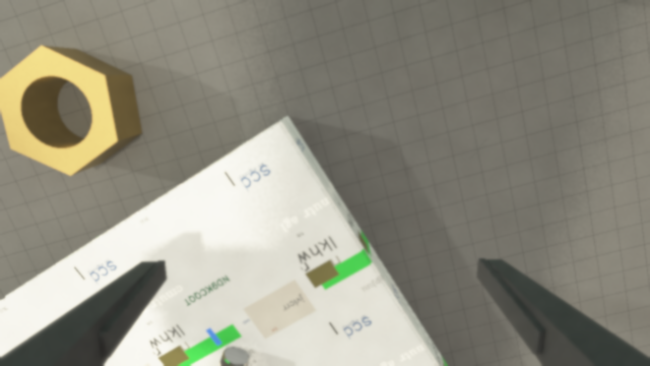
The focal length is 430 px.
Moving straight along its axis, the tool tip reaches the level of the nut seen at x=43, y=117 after 1.9 in.
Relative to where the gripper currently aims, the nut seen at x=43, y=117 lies 4.1 in left and 1.5 in up.
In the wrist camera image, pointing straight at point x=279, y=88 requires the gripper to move up.
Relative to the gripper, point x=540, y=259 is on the right.
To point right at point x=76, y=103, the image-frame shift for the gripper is up.
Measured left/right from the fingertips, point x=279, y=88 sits 0.6 in left.
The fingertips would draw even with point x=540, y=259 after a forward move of 2.0 in.
